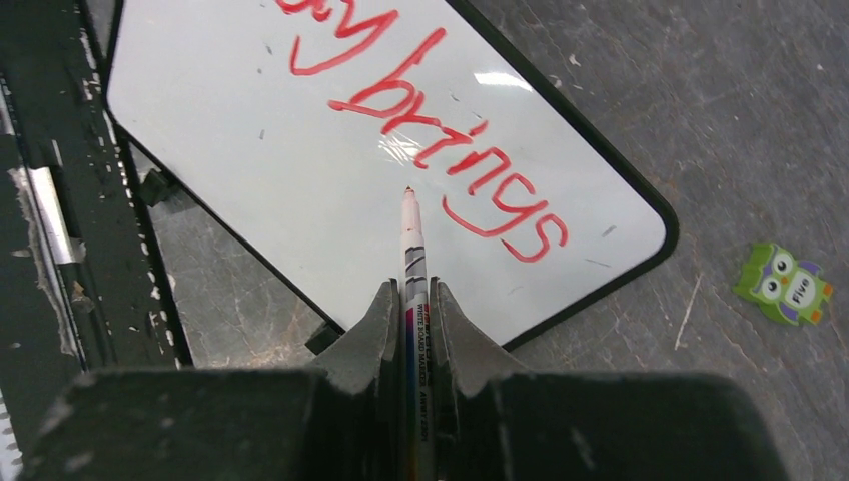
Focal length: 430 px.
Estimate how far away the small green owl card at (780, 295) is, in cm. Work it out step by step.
Physical size ≈ 5.2 cm
Edges: (770, 317), (797, 260)
Size in pixels = √((797 − 770)² + (317 − 260)²) = 63 px
Distance = focal length × physical size ÷ size in pixels = 430 × 5.2 ÷ 63 = 35.5 cm
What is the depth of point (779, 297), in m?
0.35
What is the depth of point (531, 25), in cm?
35.2
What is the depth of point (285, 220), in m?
0.27
